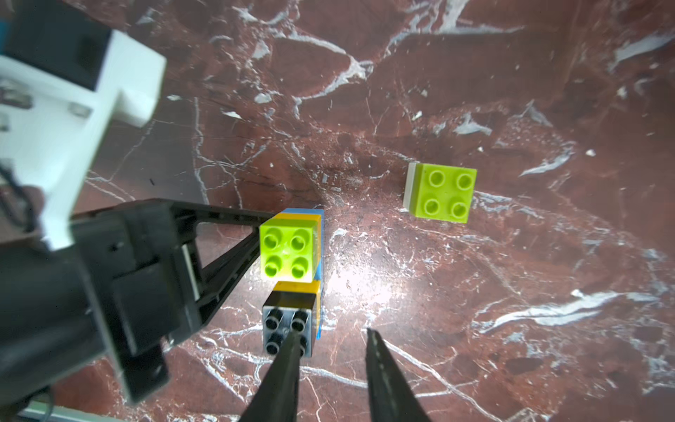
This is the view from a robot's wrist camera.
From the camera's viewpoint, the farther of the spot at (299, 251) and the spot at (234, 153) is the spot at (234, 153).
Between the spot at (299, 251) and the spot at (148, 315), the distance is 70 mm.
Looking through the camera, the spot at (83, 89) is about 99 mm away.
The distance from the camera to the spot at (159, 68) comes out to 116 mm.
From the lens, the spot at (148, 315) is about 93 mm away.
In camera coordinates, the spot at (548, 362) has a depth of 196 mm.
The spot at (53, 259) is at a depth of 81 mm.
